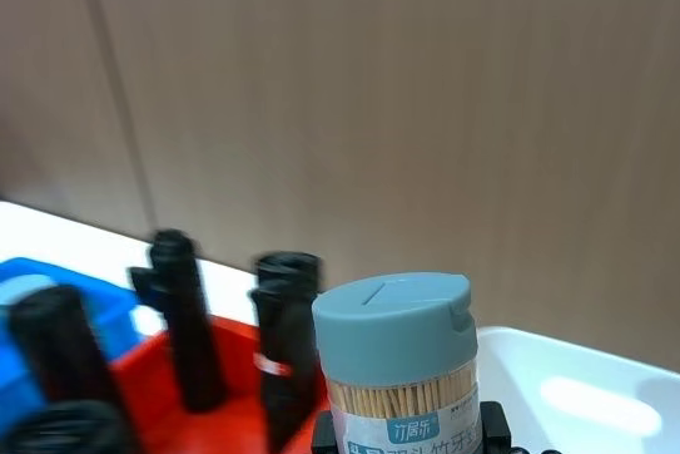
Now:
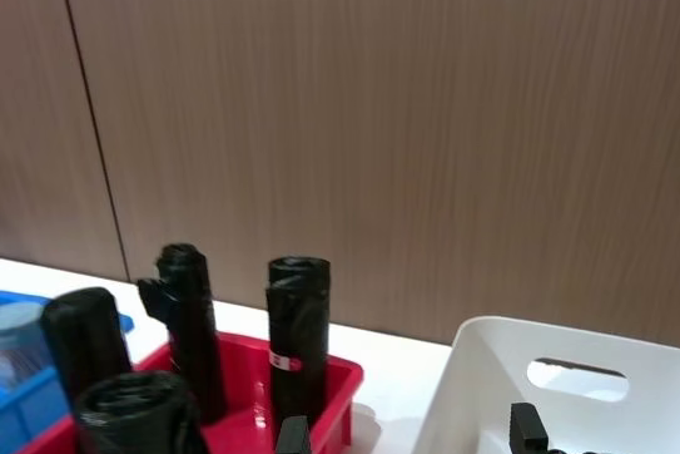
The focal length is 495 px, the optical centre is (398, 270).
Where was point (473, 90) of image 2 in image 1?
[509, 58]
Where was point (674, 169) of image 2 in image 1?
out of view
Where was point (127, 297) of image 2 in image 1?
hidden
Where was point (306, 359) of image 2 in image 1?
[293, 363]
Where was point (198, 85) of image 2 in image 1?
[212, 45]
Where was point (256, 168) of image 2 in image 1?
[273, 137]
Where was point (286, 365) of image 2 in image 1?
[272, 369]
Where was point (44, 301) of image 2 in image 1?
[60, 271]
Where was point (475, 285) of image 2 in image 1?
[502, 278]
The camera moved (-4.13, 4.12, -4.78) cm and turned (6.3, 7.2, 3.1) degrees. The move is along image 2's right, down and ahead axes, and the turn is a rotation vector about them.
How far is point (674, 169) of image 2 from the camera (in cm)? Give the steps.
In image 1: out of view, so can't triangulate
Depth by eye ≈ 43.5 cm
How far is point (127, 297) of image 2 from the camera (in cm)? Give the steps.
In image 1: hidden, so can't triangulate
Depth by eye ≈ 64.4 cm
